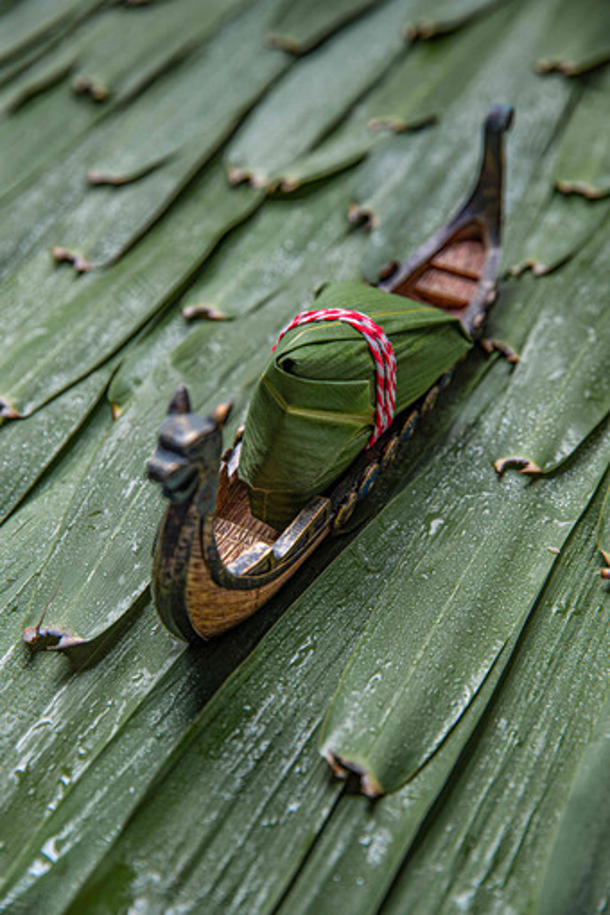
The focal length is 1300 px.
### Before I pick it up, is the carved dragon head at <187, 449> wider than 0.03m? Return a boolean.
false

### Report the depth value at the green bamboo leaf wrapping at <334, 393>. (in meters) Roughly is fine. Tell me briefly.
0.33m from the camera.

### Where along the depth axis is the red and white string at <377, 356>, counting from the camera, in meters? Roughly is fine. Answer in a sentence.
I'd say 0.34m.

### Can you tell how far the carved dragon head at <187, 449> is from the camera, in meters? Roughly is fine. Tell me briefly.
0.27m.

